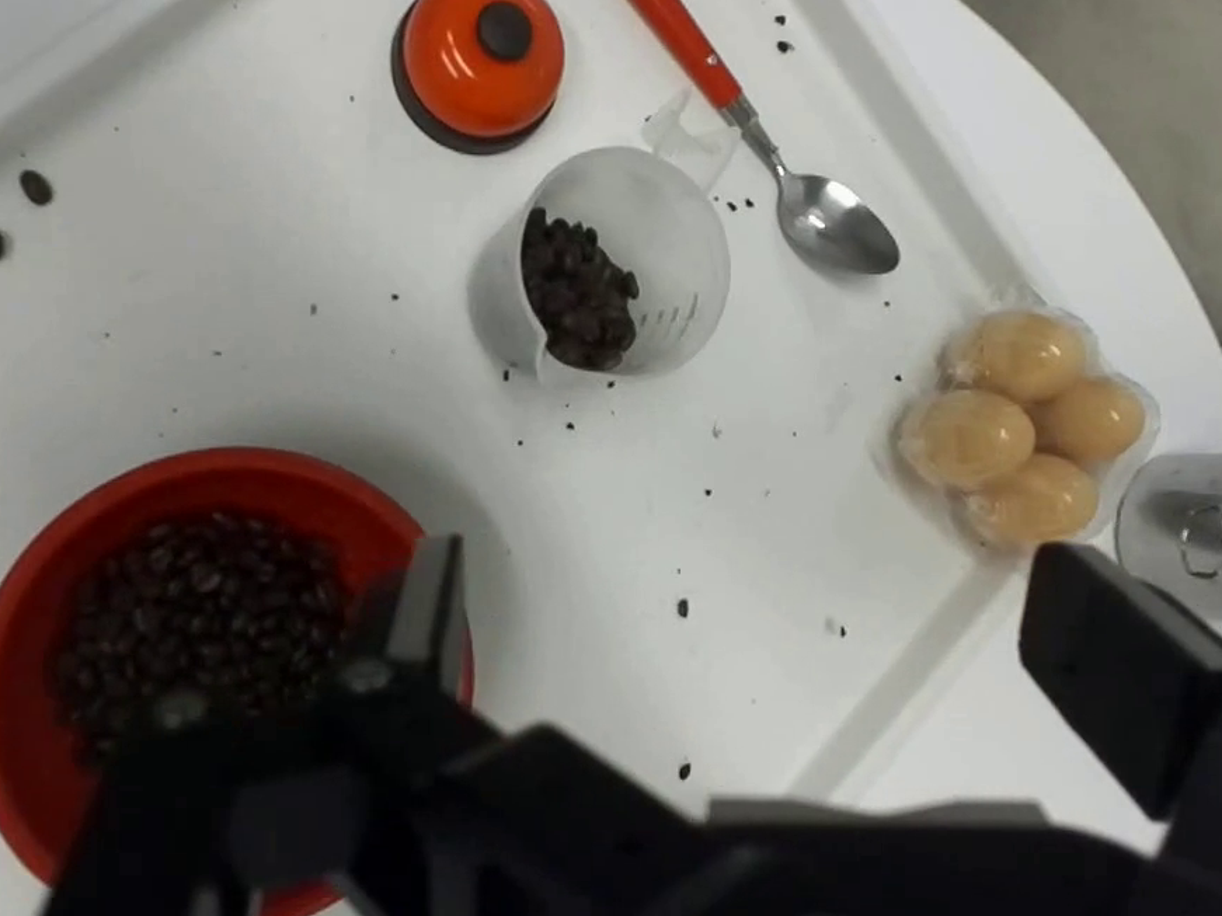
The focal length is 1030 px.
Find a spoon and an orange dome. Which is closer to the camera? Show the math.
Spoon: pixel (713, 76), depth ~ 46.2 cm
Orange dome: pixel (469, 84), depth ~ 39.4 cm
Compare the depths: 39.4 < 46.2
Closer: orange dome
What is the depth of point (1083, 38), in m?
1.57
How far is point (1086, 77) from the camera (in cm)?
157.1
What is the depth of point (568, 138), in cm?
44.2
